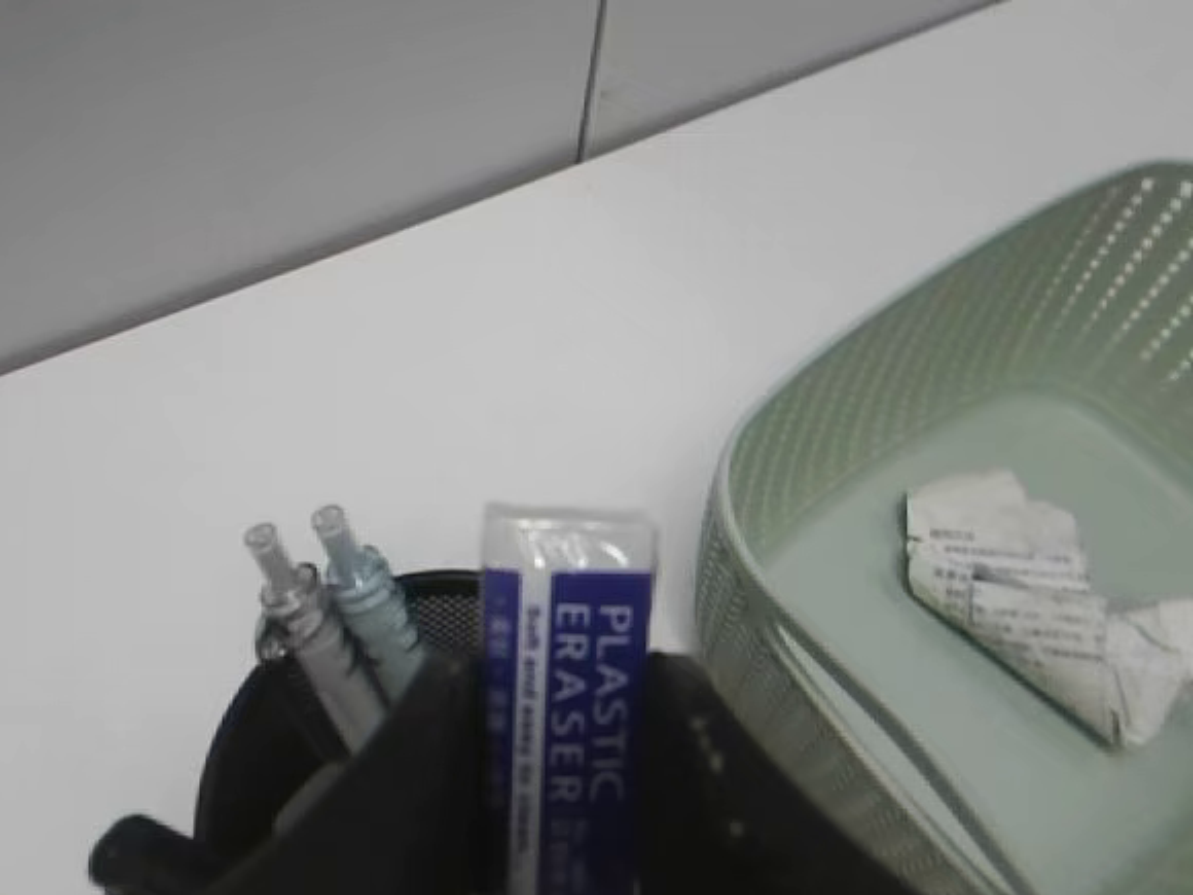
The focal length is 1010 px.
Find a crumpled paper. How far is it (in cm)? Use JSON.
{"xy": [1039, 620], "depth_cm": 27.5}
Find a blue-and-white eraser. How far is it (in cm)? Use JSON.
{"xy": [568, 589], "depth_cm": 10.2}
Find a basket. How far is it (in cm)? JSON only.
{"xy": [844, 441], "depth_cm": 29.2}
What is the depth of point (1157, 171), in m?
0.30
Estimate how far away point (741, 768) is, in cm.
9.1
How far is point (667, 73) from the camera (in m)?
0.41
